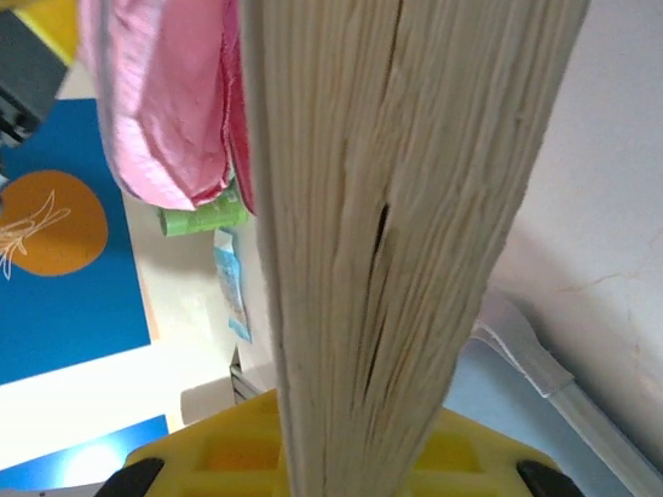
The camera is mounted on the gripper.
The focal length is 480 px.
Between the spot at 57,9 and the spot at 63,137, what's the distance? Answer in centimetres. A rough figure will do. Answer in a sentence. The direct distance between the spot at 57,9 and the spot at 63,137 works out to 57 centimetres.
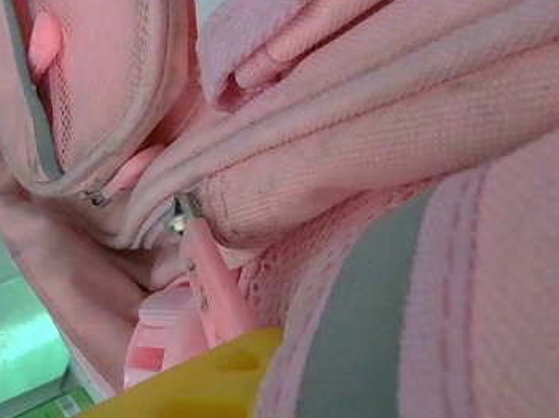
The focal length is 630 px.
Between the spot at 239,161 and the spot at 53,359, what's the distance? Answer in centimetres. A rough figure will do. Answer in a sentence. The direct distance between the spot at 239,161 and the spot at 53,359 works out to 44 centimetres.
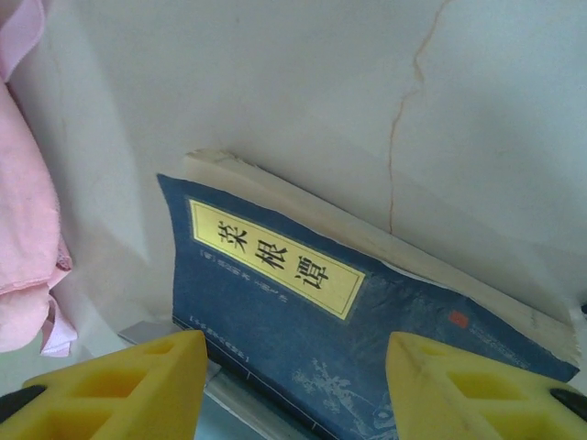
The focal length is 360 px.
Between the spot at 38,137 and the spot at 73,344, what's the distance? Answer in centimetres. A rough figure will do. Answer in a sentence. The direct distance between the spot at 38,137 and the spot at 73,344 works out to 20 centimetres.
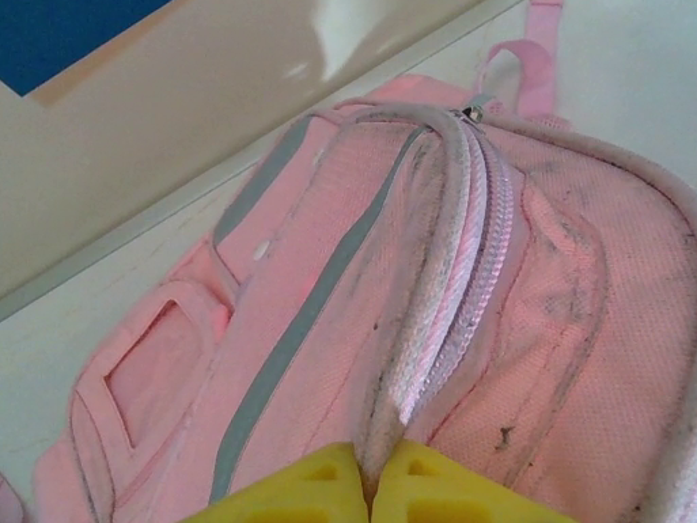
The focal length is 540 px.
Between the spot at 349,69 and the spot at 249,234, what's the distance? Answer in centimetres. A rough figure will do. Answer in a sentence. The direct distance between the spot at 349,69 and the spot at 249,234 works out to 20 centimetres.
